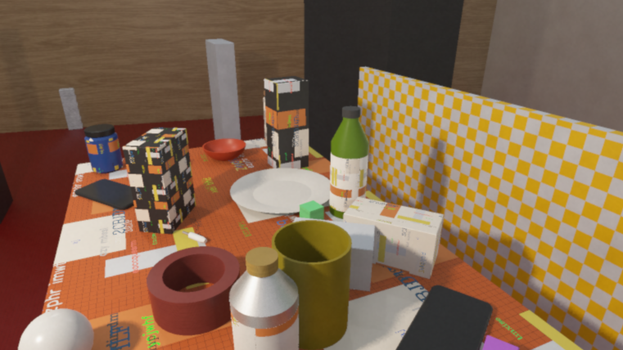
Q: Which of the phone near (108, 194) and the ball near (56, 343) is the camera farther from?
A: The farther one is the phone.
Q: I'd like to know the distance between the bowl near (224, 147) and the cube near (311, 210).
A: Close to 0.424 metres.
Q: Distance of the cube near (311, 210) from the lens?
A: Estimated at 0.667 metres.
Q: Guess how far the spot at pixel (395, 225) is from the lens.
A: Roughly 0.545 metres.
Q: How far does the camera sit from the bowl near (224, 147)?
A: About 1.004 metres from the camera.
